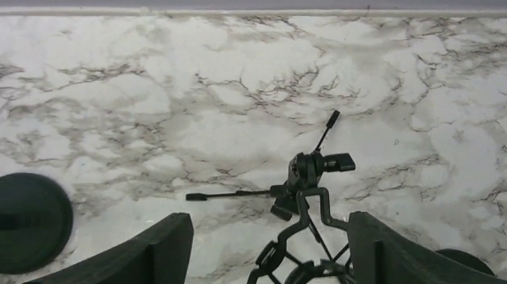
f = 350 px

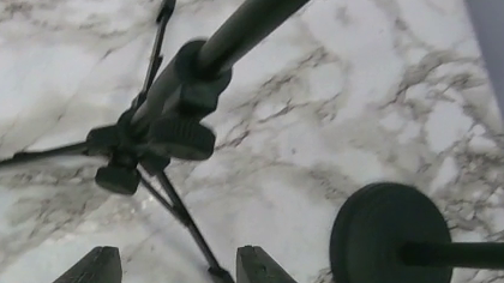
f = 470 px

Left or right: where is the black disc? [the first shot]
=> left
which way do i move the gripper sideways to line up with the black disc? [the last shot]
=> right
